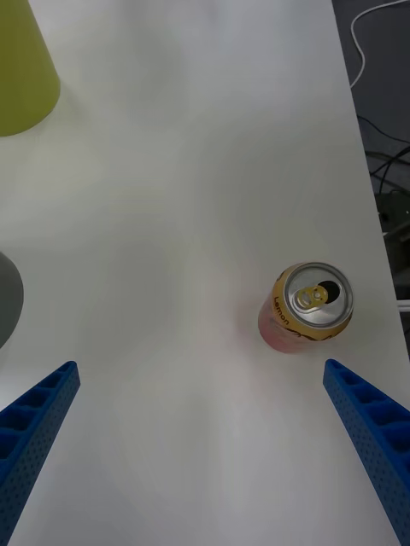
What distance is the can @ (309, 305) from the camera at?
Options: 25.9 cm | 46.3 cm
Answer: 25.9 cm
Which is nearer to the camera, would you say: the point at (73, 229) or the point at (167, 392)?
Options: the point at (167, 392) | the point at (73, 229)
Answer: the point at (167, 392)
depth from camera for the point at (112, 317)
Options: 10.9 cm | 20.6 cm | 39.1 cm
Answer: 39.1 cm
Can you tell me whether the point at (216, 2) or the point at (73, 339) is closer to the camera?
Options: the point at (73, 339) | the point at (216, 2)
Answer: the point at (73, 339)
From the camera, how far is the point at (264, 153)?
Options: 96.6 cm | 46.0 cm
Answer: 46.0 cm
Can you measure the point at (167, 392) to the can @ (309, 305)?
Options: 18.8 cm | 7.4 cm | 29.9 cm | 11.8 cm
Answer: 18.8 cm
